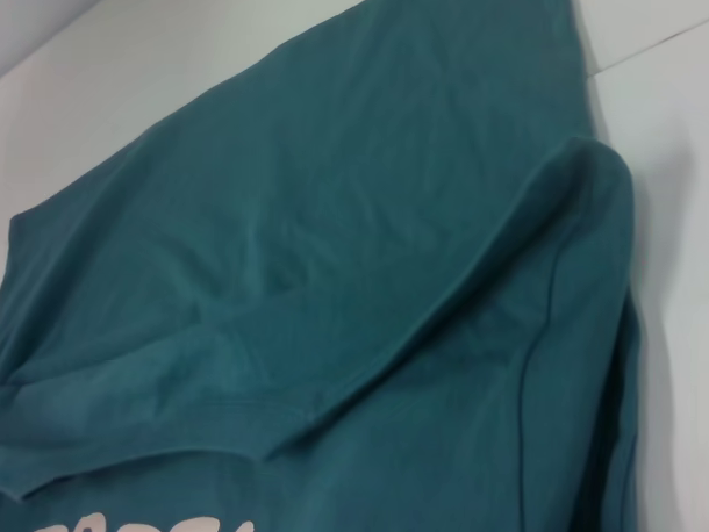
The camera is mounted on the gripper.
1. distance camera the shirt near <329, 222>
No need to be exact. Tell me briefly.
The distance from the camera to the shirt near <329, 222> is 15in.
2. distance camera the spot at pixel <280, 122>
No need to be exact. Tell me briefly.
The distance from the camera to the spot at pixel <280, 122> is 19in.
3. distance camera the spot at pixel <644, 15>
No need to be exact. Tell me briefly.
The distance from the camera to the spot at pixel <644, 15> is 13in.
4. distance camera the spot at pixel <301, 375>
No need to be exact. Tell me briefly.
The distance from the camera to the spot at pixel <301, 375> is 13in.
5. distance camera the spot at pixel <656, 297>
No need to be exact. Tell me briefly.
The distance from the camera to the spot at pixel <656, 297> is 10in.
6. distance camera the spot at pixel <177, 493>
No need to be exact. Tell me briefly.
The distance from the camera to the spot at pixel <177, 493> is 14in.
